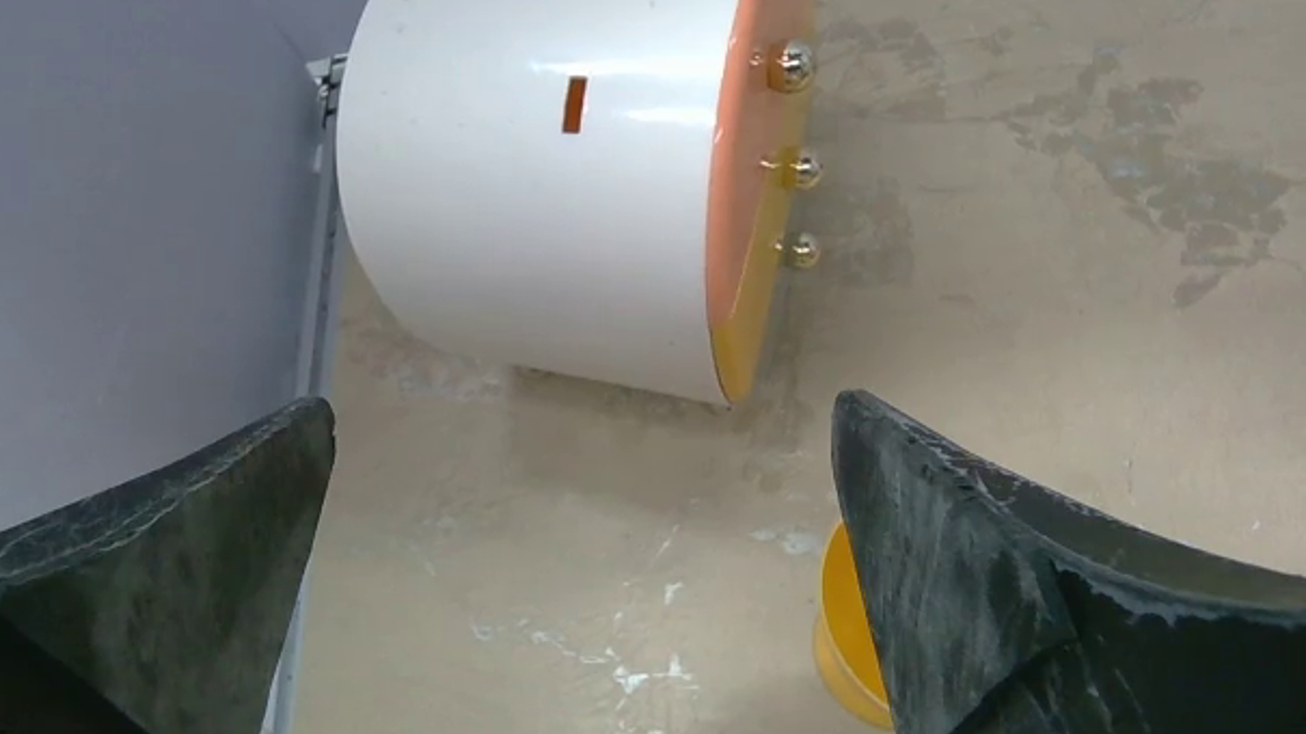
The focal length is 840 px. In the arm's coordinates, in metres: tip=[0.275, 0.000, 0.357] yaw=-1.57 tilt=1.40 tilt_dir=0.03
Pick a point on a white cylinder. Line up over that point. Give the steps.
White cylinder: pixel (564, 128)
Going straight down, the gripper lands at: (729, 667)
Gap right in the image ≈ -0.033 m
Gap up in the image ≈ 0.160 m
Image right, in the arm's axes = (cos(yaw), sin(yaw)) = (cos(-1.57), sin(-1.57)) = (0.001, -1.000)
Image up, in the arm's axes = (-sin(yaw), cos(yaw)) = (1.000, 0.001)
Move = gap right · image right + gap up · image up = -0.033 · (0.001, -1.000) + 0.160 · (1.000, 0.001) = (0.160, 0.033) m
Target = tip + move = (0.275, 0.000) + (0.160, 0.033) = (0.435, 0.033) m
Distance to move = √(0.160² + 0.033²) = 0.163 m
Lined up to begin with (within 0.02 m)? 0.163 ≥ 0.02, so no
